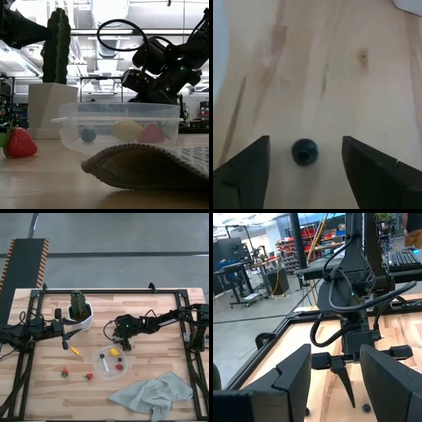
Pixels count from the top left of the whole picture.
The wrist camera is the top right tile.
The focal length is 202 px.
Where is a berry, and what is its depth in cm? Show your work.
Location: (305, 152)
Edge pixels: (304, 138), (304, 166)
Apparent span = 166 − 138 = 28 px
Actual span ≈ 1.6 cm
Distance from the camera = focal length × actual span ÷ apparent span = 202 × 1.6 ÷ 28 = 11.5 cm
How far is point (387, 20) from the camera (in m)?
0.171
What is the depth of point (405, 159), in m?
0.122
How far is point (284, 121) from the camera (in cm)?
13.0
